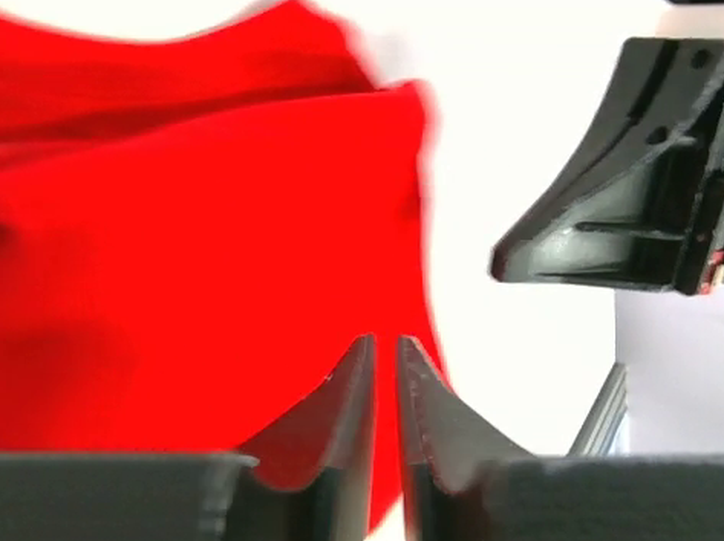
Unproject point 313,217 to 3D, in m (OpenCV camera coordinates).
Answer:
(-0.020, -0.020, 0.239)

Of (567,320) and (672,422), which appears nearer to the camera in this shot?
(567,320)

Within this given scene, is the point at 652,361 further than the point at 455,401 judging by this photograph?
Yes

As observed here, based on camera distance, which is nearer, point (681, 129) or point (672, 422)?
point (681, 129)

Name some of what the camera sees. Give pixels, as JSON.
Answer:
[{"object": "red cloth", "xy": [156, 240]}]

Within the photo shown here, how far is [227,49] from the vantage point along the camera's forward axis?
8.69 inches

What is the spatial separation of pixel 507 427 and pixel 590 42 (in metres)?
0.412

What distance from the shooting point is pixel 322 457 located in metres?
0.076

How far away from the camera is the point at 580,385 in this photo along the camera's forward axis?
2.138ft

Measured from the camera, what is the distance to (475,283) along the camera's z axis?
41.1cm

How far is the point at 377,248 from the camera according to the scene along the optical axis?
0.904ft

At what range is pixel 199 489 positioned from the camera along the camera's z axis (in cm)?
3.2

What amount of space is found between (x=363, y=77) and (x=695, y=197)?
153 millimetres

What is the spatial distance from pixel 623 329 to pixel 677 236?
668 mm

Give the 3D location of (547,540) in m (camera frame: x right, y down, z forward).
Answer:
(0.009, 0.014, 0.029)

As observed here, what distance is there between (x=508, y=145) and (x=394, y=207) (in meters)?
0.206

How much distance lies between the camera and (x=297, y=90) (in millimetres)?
248

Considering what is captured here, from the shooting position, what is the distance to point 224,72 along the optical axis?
22.0 centimetres
